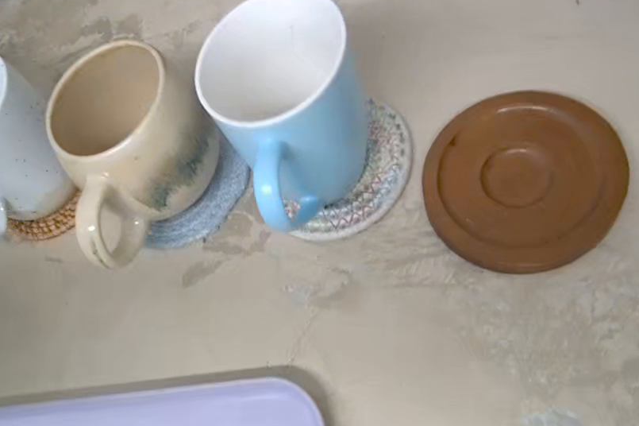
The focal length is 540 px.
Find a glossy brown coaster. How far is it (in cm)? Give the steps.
Position in the image: (526, 180)
Edges: (516, 92), (537, 272)
Apparent size = √((537 − 516)² + (272 − 92)²) = 181 px
True size ≈ 10.9 cm
Distance from the camera = focal length × true size ÷ apparent size = 540 × 10.9 ÷ 181 = 32.5 cm
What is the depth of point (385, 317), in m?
0.318
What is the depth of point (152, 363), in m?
0.360
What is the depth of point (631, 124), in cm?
31.1
